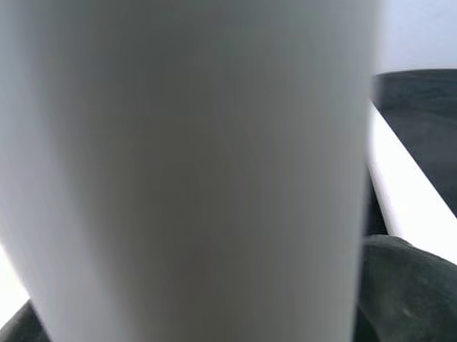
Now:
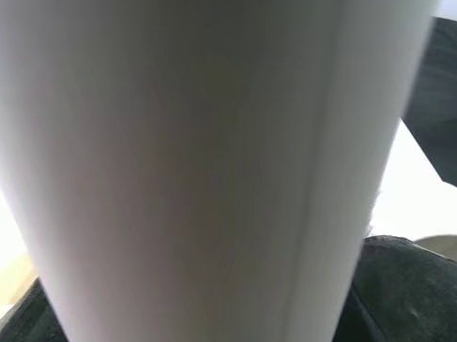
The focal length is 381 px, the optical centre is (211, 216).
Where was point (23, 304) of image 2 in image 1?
on the gripper
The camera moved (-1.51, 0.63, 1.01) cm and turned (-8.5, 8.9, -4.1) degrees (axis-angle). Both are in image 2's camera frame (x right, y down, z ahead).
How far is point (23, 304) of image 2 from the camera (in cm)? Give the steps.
Same point in image 1: it moves with the camera, so can't triangulate
Depth ≈ 6.4 cm
